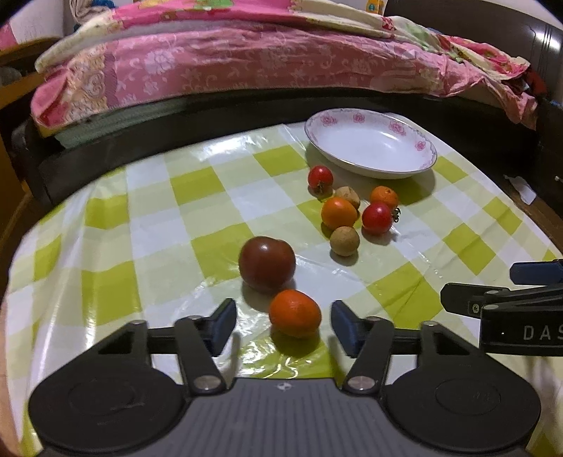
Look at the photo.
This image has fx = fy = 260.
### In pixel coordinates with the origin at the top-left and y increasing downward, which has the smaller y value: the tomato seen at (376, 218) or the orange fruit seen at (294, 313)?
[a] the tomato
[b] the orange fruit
[a]

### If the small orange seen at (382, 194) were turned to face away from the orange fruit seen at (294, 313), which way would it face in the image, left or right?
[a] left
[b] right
[b]

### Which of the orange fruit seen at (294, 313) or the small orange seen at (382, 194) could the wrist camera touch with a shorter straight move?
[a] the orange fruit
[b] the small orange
[a]

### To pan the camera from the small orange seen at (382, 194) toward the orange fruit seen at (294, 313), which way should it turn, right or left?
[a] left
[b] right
[a]

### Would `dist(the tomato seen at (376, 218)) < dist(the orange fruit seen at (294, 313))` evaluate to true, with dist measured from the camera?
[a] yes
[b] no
[b]

